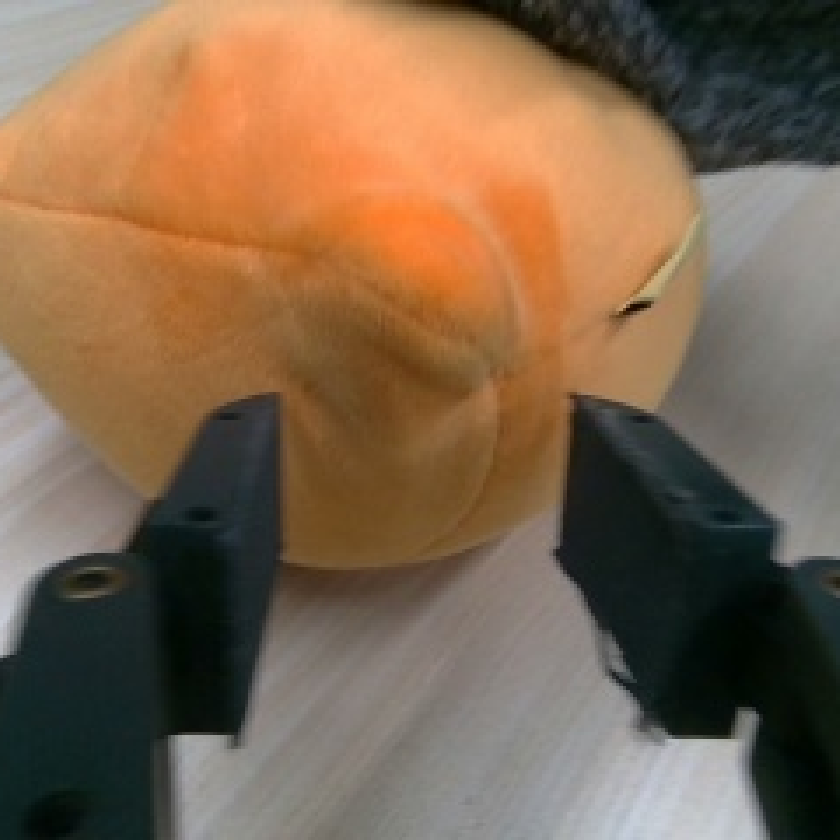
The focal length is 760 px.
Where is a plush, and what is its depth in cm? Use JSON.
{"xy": [320, 201], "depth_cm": 11.1}
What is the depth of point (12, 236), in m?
0.115
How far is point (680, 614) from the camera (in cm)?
7.3
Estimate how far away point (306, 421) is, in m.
0.105
